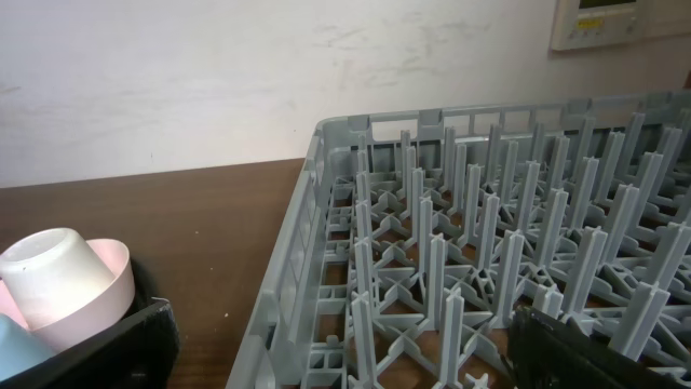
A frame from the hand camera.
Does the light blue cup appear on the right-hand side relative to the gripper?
no
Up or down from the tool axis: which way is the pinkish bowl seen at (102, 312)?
down
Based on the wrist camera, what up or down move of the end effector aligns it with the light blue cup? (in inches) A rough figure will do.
down: 5 inches
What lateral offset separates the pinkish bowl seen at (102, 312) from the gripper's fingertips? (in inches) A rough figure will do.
left: 8 inches
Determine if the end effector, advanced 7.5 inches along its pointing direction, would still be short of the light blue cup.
no
